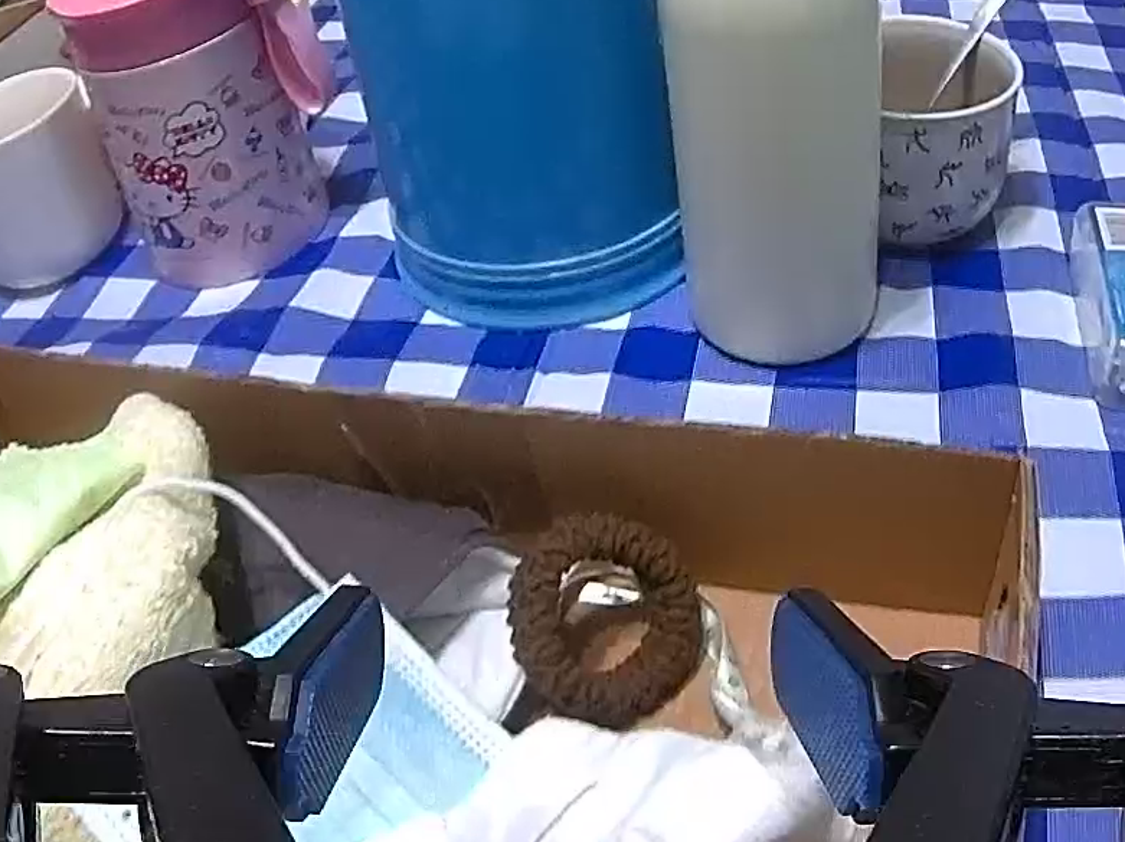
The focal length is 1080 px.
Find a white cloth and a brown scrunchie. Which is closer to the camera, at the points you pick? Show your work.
White cloth: at (584, 815), depth ≈ 20.2 cm
Brown scrunchie: at (552, 646), depth ≈ 25.4 cm
Comparison: 20.2 < 25.4
Closer to the camera: white cloth
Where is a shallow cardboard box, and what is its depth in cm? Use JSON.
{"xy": [921, 541], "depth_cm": 25.7}
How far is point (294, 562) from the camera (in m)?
0.259
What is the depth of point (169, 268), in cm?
44.8
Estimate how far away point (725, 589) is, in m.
0.288
